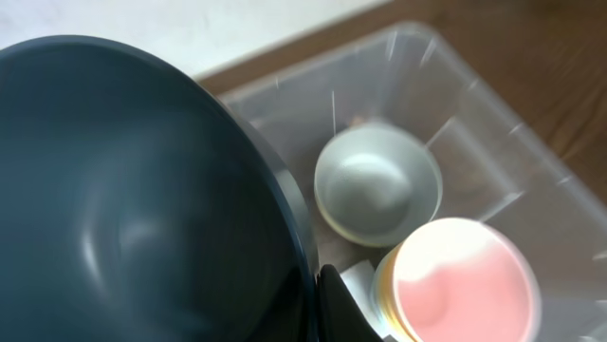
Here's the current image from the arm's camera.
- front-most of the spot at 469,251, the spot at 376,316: The spot at 469,251.
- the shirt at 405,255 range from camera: No shirt in view.
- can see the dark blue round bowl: True.
